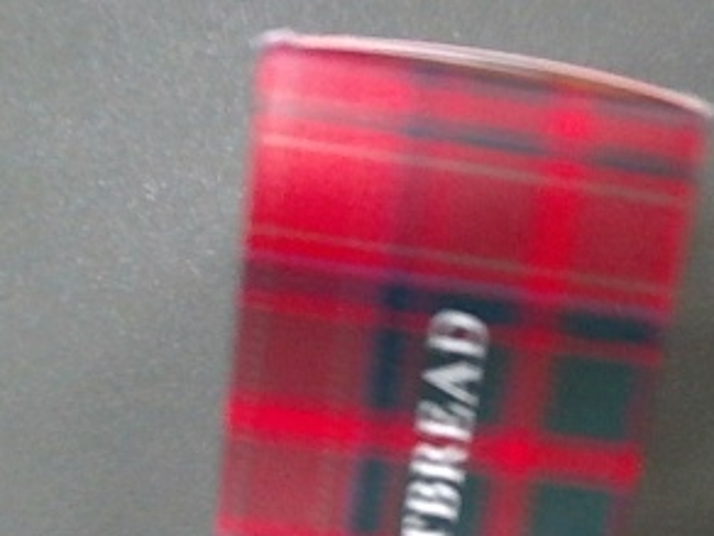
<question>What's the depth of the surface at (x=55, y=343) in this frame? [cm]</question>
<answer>19.6 cm</answer>
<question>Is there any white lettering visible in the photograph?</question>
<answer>Yes, white lettering is visible.</answer>
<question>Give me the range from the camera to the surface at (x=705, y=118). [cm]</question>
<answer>17.6 cm</answer>
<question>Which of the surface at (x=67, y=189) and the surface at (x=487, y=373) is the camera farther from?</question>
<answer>the surface at (x=67, y=189)</answer>
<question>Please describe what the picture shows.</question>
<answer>The picture shows part of a red tartan package with white lettering ending in "TBREAD", set against a plain grey surface.</answer>
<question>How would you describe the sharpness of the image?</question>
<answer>Blurry and grainy.</answer>
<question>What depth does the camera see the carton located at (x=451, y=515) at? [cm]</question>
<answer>8.8 cm</answer>
